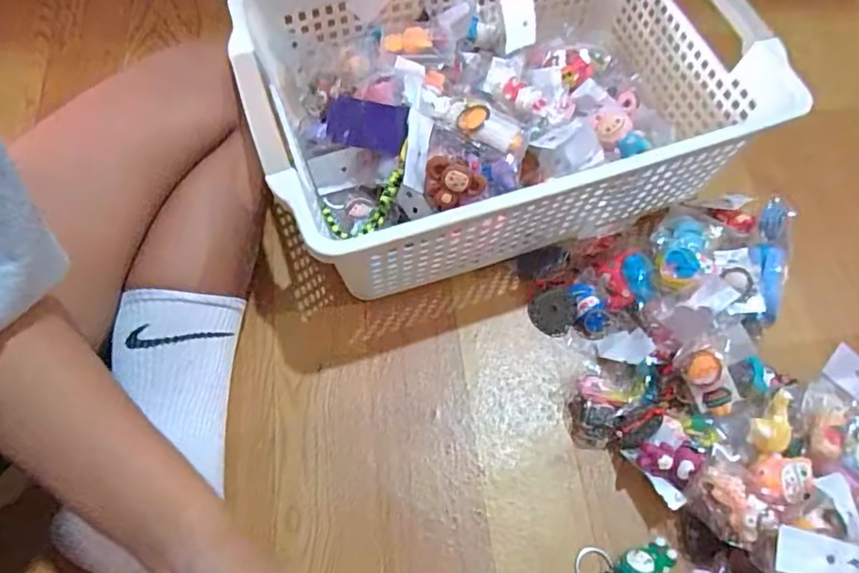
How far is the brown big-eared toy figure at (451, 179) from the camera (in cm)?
46.0
